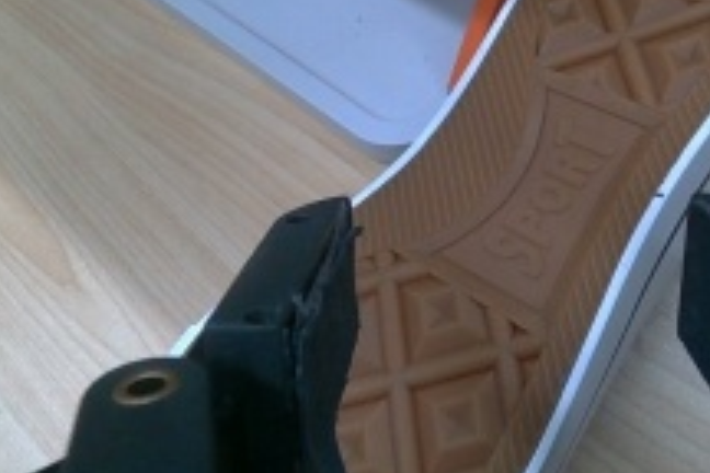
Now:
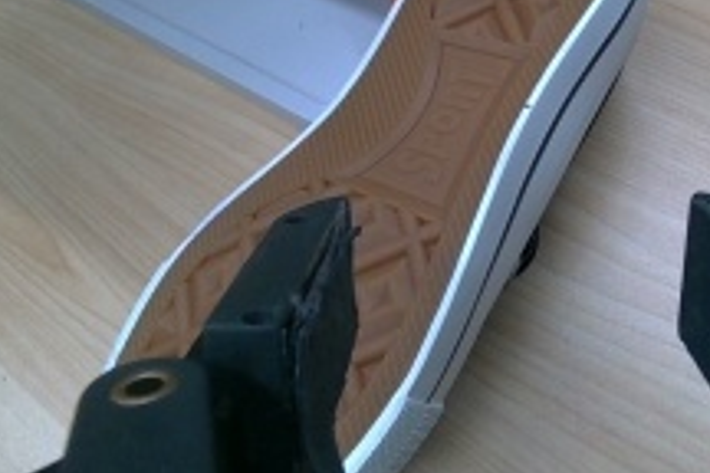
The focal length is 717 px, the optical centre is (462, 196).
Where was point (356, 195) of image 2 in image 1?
[433, 280]
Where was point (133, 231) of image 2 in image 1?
[153, 248]
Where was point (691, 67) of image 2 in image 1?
out of view
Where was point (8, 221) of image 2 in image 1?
[11, 220]
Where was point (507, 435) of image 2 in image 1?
out of view
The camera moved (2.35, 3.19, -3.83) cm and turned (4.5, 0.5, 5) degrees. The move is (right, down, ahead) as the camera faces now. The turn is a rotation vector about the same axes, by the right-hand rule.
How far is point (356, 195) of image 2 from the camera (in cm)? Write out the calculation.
In image 1: (433, 280)
Lens distortion: small
Corrected for the turn = (433, 280) rotated by (-4.5, -0.5, -5) degrees = (436, 340)
Disparity in y = 340 − 195 = 145 px
Pixels from centre = 340 − 196 = 144 px
Depth = (focal length × move down − pixels from centre × move ahead) ÷ disparity = (717 × 3.19 − 144 × (-3.83)) ÷ 145 = (2287.23 − (-551.52)) ÷ 145 = 2838.75 ÷ 145 = 19.6 cm
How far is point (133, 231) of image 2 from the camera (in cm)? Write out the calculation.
In image 1: (153, 248)
Lens distortion: small
Corrected for the turn = (153, 248) rotated by (-4.5, -0.5, -5) degrees = (151, 333)
Disparity in y = 333 − 231 = 102 px
Pixels from centre = 333 − 196 = 137 px
Depth = (focal length × move down − pixels from centre × move ahead) ÷ disparity = (717 × 3.19 − 137 × (-3.83)) ÷ 102 = (2287.23 − (-524.71)) ÷ 102 = 2811.94 ÷ 102 = 27.6 cm
